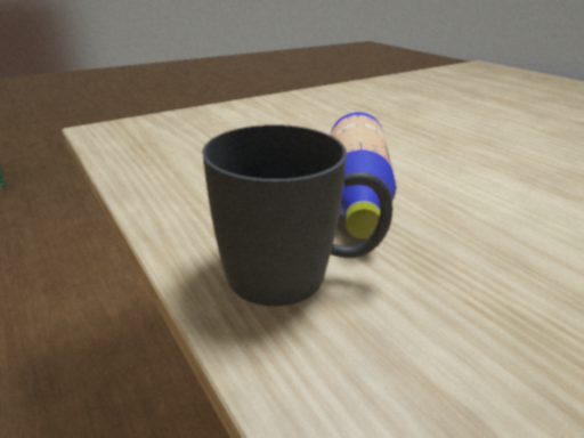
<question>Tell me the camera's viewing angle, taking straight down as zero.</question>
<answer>58 degrees</answer>
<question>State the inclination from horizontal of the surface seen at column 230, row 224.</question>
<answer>87 degrees</answer>
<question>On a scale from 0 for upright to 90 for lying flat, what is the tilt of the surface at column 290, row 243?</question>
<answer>4 degrees</answer>
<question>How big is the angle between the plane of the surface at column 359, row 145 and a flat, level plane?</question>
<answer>6 degrees</answer>
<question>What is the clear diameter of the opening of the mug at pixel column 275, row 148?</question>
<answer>9.5 cm</answer>
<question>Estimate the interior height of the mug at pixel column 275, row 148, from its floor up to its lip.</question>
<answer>10.2 cm</answer>
